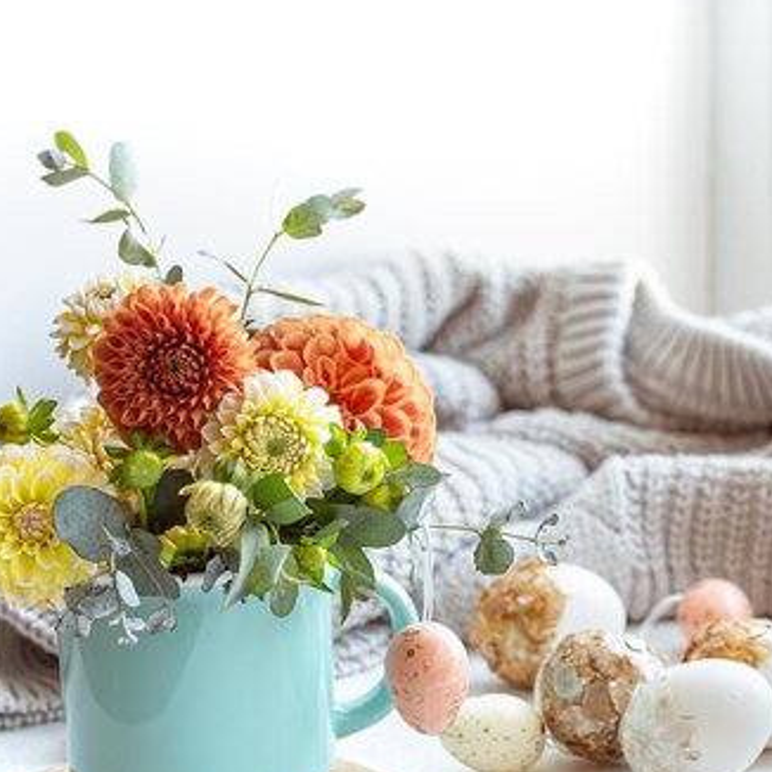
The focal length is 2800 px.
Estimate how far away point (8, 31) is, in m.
1.208
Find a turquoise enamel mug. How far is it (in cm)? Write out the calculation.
Pixel: (211, 709)
Opposite edges: (69, 747), (415, 619)
Apparent size = √((415 − 69)² + (747 − 619)²) = 369 px
True size ≈ 12.0 cm
Depth = focal length × true size ÷ apparent size = 2800 × 12.0 ÷ 369 = 91.1 cm
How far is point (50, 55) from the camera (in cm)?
122.8
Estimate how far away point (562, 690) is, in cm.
99.7
